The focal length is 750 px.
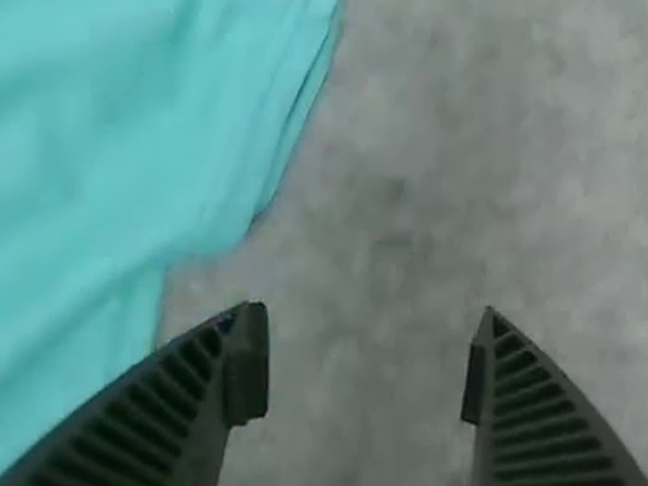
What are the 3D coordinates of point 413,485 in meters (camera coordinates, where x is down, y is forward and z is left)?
(0.090, 0.287, -0.033)

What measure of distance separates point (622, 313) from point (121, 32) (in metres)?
0.237

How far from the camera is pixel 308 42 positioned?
289 mm

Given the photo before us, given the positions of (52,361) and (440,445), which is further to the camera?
(440,445)

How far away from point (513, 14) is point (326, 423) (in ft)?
0.632

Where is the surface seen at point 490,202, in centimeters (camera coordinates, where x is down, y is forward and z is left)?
(-1.7, 31.3, -6.9)

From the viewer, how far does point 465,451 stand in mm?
297

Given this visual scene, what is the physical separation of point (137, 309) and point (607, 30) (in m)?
0.247

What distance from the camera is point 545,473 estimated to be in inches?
3.59

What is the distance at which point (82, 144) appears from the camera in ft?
0.834

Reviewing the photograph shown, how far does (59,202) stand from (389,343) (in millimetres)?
131

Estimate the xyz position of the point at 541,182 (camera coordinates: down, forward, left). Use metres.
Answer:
(-0.026, 0.323, -0.094)

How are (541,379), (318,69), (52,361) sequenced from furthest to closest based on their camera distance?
(318,69)
(52,361)
(541,379)

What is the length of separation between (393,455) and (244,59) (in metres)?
0.158

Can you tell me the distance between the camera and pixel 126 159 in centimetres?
25.9

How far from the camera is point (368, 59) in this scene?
29.9cm

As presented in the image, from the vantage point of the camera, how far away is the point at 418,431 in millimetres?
290

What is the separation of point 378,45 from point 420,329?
0.115m

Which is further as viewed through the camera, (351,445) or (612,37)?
(612,37)

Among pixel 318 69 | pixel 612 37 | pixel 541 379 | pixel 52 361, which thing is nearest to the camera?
pixel 541 379

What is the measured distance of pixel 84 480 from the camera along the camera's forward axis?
9.2 centimetres

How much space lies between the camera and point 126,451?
3.85 inches

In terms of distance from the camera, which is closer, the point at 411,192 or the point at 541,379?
the point at 541,379
